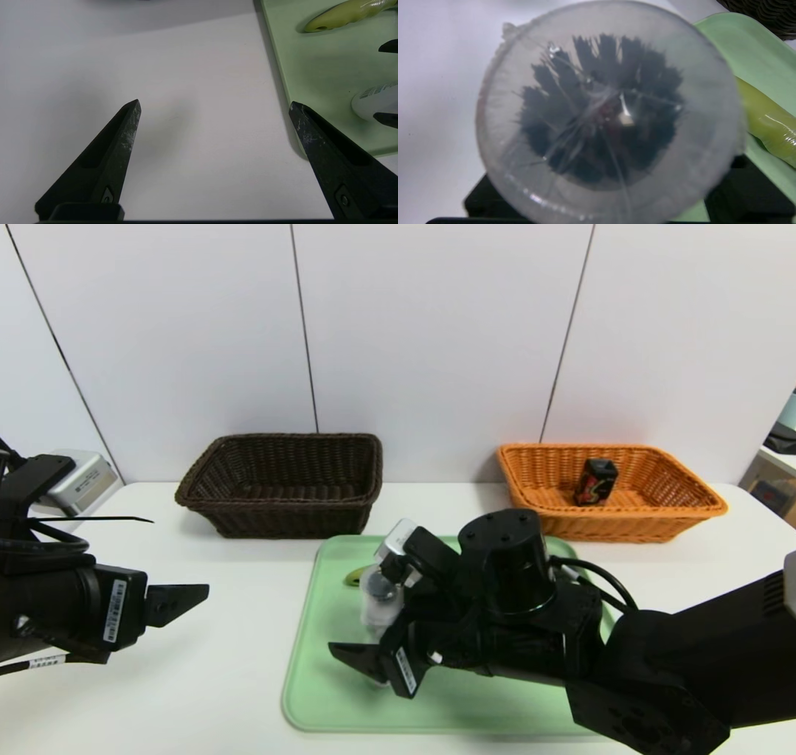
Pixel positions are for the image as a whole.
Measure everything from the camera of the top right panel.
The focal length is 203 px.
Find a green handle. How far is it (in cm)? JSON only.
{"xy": [768, 124], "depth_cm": 14.9}
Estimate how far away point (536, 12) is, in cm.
26.4
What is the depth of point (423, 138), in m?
0.203
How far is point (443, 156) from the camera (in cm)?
19.3
